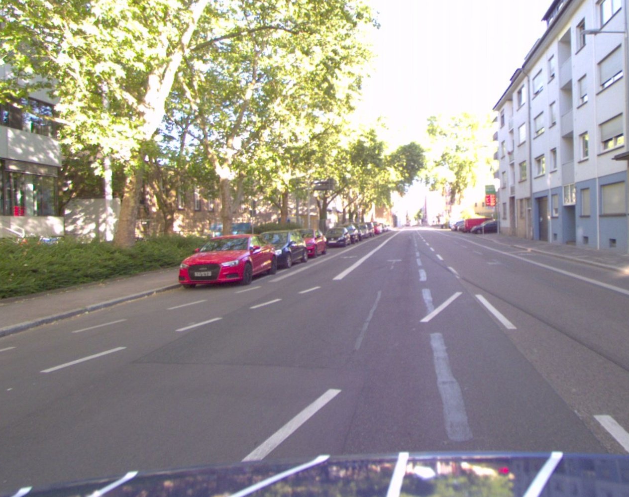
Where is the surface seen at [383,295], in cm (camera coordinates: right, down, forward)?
(170, 108, 1036)

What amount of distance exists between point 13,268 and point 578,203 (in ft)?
73.7

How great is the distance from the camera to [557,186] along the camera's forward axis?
24.3 m

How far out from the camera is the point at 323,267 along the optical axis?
18120mm

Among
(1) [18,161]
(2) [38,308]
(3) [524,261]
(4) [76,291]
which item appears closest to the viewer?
(2) [38,308]

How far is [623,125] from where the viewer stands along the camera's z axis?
52.7 feet

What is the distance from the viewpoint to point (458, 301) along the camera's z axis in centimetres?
914

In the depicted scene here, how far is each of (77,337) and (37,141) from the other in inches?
993

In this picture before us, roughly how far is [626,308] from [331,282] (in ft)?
25.2

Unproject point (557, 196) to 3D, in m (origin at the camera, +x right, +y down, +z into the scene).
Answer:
(14.64, -3.07, 24.60)

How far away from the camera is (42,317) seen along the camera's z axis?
33.7 feet

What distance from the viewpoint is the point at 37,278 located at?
1245 cm

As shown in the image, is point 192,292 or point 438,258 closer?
point 192,292

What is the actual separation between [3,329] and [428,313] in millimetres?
7488

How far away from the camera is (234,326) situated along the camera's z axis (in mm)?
8326

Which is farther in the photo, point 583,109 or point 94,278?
point 583,109

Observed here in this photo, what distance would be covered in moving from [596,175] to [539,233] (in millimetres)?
11352

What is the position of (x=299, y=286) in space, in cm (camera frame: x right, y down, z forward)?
(-23, 104, 1311)

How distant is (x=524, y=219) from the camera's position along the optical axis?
1281 inches

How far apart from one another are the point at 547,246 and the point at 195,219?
40.0m

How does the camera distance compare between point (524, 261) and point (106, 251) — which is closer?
point (106, 251)

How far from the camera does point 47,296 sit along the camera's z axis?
1241 cm

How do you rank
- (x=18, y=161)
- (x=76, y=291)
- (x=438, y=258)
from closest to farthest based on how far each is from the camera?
1. (x=76, y=291)
2. (x=438, y=258)
3. (x=18, y=161)
